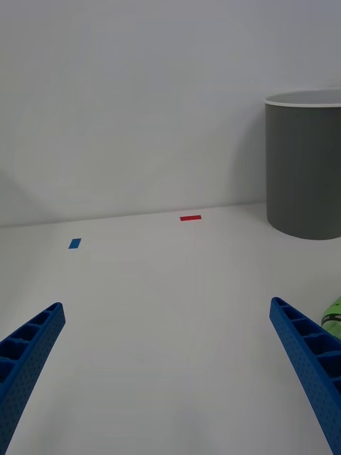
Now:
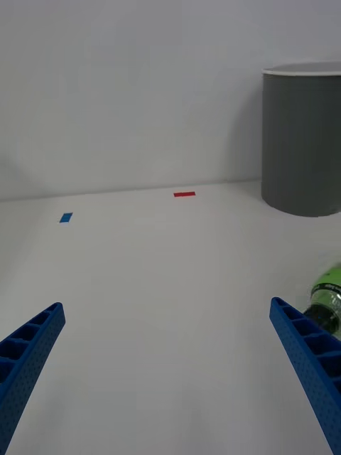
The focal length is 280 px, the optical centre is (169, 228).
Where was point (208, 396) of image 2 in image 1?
[220, 433]
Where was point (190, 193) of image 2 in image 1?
[196, 216]
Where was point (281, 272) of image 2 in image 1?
[290, 299]
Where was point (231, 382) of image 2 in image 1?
[244, 417]
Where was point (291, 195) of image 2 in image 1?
[297, 219]
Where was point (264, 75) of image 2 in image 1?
[266, 105]
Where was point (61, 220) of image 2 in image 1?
[70, 246]
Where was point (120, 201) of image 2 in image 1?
[127, 225]
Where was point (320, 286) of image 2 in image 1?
[330, 317]
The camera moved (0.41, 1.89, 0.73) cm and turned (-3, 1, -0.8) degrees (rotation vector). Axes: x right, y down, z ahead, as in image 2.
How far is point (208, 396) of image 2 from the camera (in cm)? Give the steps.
In image 1: (220, 433)
Lens distortion: small
Corrected for the turn = (220, 433) rotated by (3, -1, 0.8) degrees = (211, 411)
Disparity in y = 411 - 396 = 15 px
Pixels from centre = 411 - 228 = 183 px
Depth = (focal length × move down - pixels from centre × move ahead) / disparity = (280 × 1.89 - 183 × 0.73) / 15 = (529.2 - 133.59) / 15 = 395.61 / 15 = 26.4 cm
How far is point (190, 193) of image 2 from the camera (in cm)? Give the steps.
In image 1: (196, 216)
Lens distortion: small
Corrected for the turn = (196, 216) rotated by (3, -1, 0.8) degrees = (191, 202)
Disparity in y = 202 - 193 = 9 px, too small to triangulate
Depth ≈ 61.7 cm
